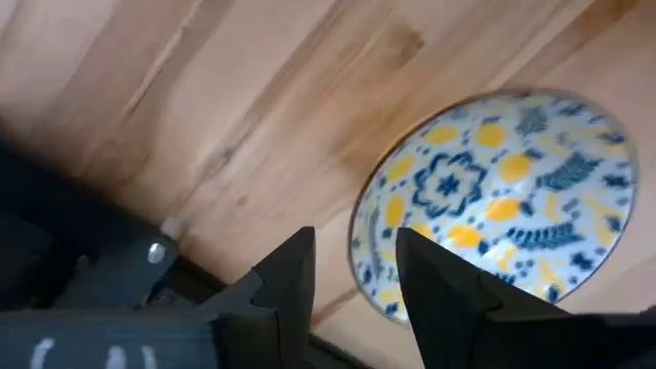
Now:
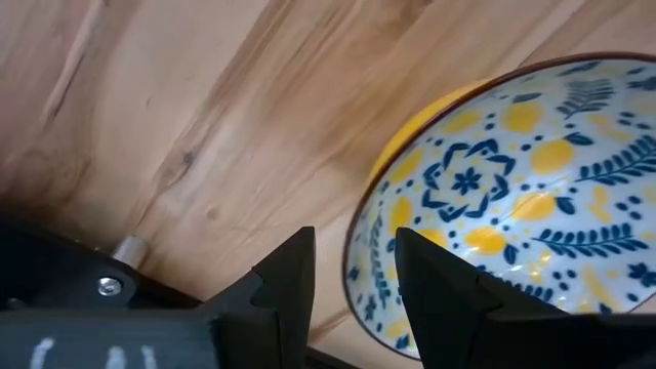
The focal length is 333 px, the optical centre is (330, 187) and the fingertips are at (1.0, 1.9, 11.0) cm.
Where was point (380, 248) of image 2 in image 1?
[377, 233]
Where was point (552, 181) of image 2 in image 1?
[516, 188]
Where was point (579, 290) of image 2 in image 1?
[535, 276]
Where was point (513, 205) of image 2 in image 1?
[485, 207]
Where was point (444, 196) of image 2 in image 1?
[430, 196]
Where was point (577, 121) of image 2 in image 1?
[531, 139]
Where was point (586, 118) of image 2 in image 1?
[537, 137]
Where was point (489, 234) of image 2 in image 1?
[467, 230]
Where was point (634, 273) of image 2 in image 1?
[574, 261]
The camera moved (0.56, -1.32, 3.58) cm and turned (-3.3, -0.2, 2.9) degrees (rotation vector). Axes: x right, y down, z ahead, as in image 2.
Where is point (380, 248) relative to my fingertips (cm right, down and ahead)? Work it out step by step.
Match in image 1: (377, 233)
Lens distortion: small
Without the rotation = (377, 233) rotated by (3.3, 0.2, -2.9) degrees = (380, 211)
Disparity in y = 211 - 248 = -37 px
Pixels from centre = 211 - 187 = 24 px
Depth = (focal length * move down - pixels from centre * move ahead) / disparity = (333 * (-1.32) - 24 * 3.58) / (-37) = (-439.56 - 85.92) / (-37) = -525.48 / (-37) = 14.2 cm
Right of the camera = (x - centre x) * depth / focal length = (380 - 330) * 14.2 / 333 = 2.1 cm
Down from the camera = (y - centre y) * depth / focal length = (248 - 187) * 14.2 / 333 = 2.6 cm
Offset = (right, down, depth) - fingertips = (2.1, 2.6, 14.2) - (1.0, 1.9, 11.0) = (1.1, 0.7, 3.2) cm
Between the fingers? no
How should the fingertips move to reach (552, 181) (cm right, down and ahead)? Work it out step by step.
Match in image 1: (516, 188)
Lens distortion: small
Without the rotation = (516, 188) rotated by (3.3, 0.2, -2.9) degrees = (517, 159)
Disparity in x = 517 - 552 = -35 px
Pixels from centre = 517 - 330 = 187 px
Depth = (focal length * move right - pixels from centre * move ahead) / disparity = (333 * 0.56 - 187 * 3.58) / (-35) = (186.48 - 669.46) / (-35) = -482.98 / (-35) = 13.8 cm
Right of the camera = (x - centre x) * depth / focal length = (552 - 330) * 13.8 / 333 = 9.2 cm
Down from the camera = (y - centre y) * depth / focal length = (181 - 187) * 13.8 / 333 = -0.2 cm
Offset = (right, down, depth) - fingertips = (9.2, -0.2, 13.8) - (1.0, 1.9, 11.0) = (8.2, -2.1, 2.8) cm
Between the fingers? no
